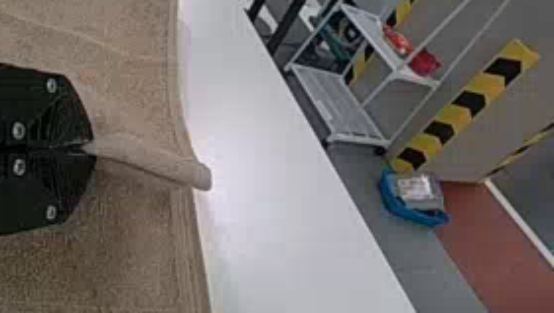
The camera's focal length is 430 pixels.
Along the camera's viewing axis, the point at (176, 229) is 0.269 m out.
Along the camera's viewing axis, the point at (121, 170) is 0.265 m out.
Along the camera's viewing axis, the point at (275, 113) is 0.442 m out.
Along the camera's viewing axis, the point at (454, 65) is 2.009 m out.
